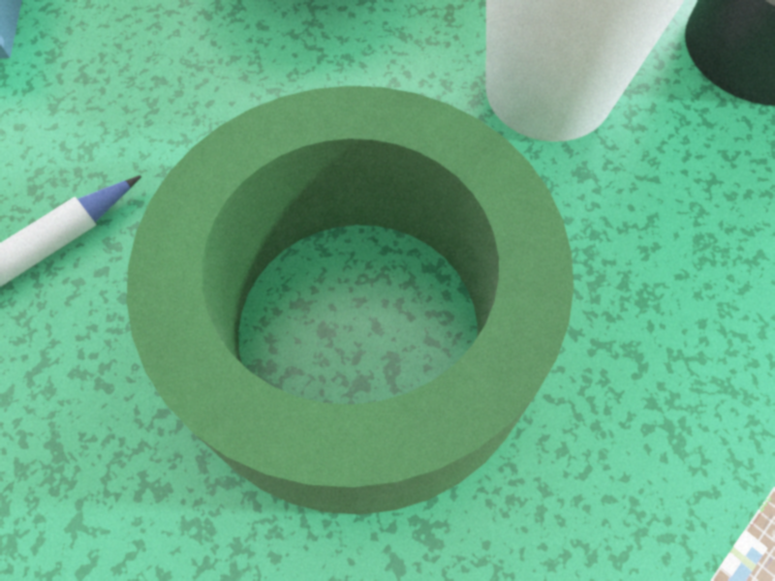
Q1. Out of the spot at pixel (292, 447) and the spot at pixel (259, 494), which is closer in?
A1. spot at pixel (292, 447)

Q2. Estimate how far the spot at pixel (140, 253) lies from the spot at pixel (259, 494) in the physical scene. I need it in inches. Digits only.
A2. 3.0

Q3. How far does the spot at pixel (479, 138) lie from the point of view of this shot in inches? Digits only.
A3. 7.7

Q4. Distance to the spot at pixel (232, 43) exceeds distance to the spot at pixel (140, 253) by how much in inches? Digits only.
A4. 3.7

